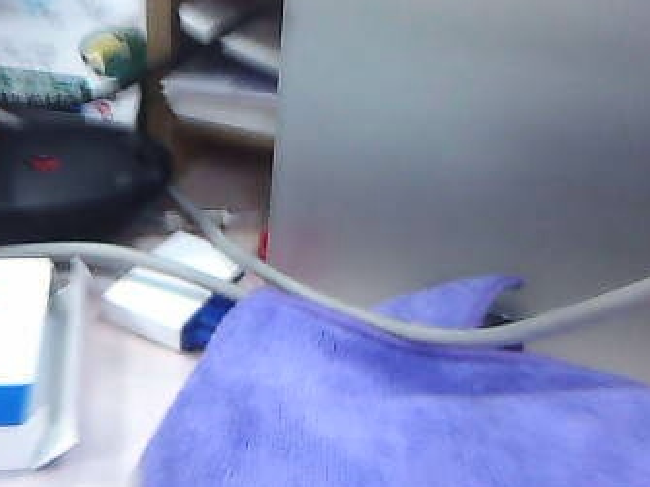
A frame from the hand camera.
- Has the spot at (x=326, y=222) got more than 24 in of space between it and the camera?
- No
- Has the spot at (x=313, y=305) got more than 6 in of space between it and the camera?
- Yes
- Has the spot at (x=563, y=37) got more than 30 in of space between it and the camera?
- No
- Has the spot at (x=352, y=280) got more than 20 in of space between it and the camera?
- No
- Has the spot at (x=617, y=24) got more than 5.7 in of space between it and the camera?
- Yes
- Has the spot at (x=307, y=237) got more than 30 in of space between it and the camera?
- No
